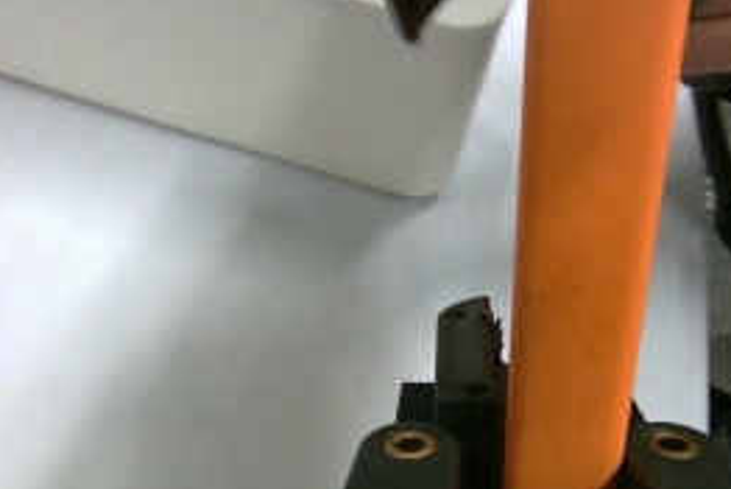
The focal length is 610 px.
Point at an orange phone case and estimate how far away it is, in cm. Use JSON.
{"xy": [604, 37], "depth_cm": 5.5}
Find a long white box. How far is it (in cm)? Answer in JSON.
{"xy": [283, 74], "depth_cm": 23.8}
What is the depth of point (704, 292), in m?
0.296
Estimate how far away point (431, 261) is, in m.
0.272
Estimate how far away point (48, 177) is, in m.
0.257
